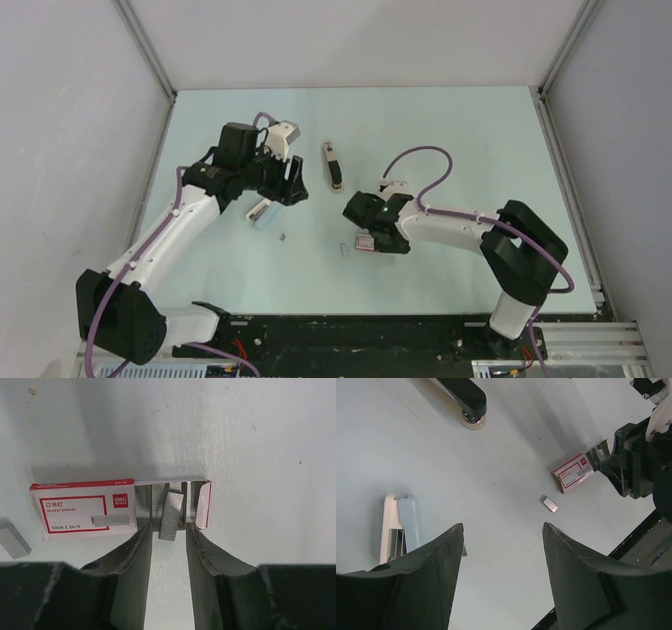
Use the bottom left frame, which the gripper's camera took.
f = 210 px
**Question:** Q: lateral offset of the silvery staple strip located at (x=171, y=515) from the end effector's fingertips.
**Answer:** Roughly 2 millimeters to the right for the silvery staple strip located at (x=171, y=515).

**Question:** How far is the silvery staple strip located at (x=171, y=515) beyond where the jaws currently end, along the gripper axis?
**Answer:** Roughly 9 millimeters.

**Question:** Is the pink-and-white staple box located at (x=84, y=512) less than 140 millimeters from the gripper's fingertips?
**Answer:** yes

